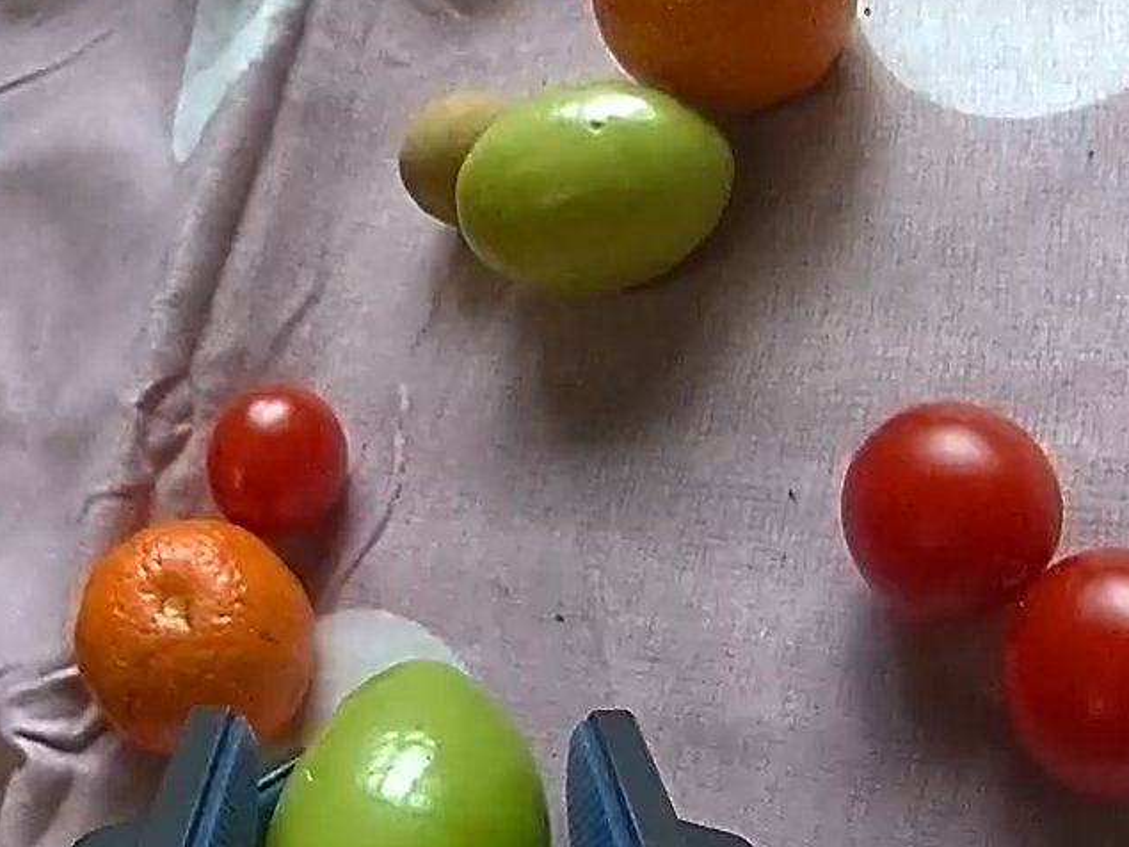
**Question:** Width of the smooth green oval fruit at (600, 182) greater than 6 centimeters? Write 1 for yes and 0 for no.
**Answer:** 0

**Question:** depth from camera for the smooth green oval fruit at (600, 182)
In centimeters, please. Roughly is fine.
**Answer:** 16 centimeters

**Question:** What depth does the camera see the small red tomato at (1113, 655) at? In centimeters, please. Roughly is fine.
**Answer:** 10 centimeters

